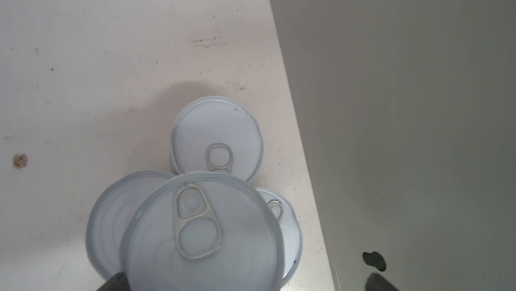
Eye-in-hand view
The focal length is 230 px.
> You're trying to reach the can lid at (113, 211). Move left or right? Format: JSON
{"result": "left"}
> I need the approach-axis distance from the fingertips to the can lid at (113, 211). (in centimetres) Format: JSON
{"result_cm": 6}
